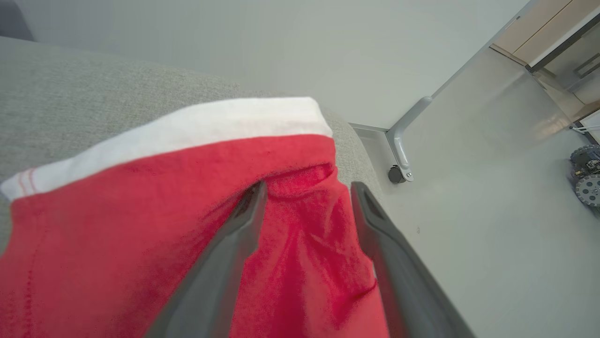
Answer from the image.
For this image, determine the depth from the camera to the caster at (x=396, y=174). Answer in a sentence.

In camera coordinates, the caster at (x=396, y=174) has a depth of 82.7 centimetres.

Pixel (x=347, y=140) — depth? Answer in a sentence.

The distance between the lens and pixel (x=347, y=140) is 27.1 centimetres.

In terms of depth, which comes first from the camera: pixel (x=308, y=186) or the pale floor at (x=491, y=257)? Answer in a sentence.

Of pixel (x=308, y=186) and the pale floor at (x=491, y=257), the camera is closer to pixel (x=308, y=186).

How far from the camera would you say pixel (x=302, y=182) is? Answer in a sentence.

Pixel (x=302, y=182) is at a depth of 11.1 centimetres.

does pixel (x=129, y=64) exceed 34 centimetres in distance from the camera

no

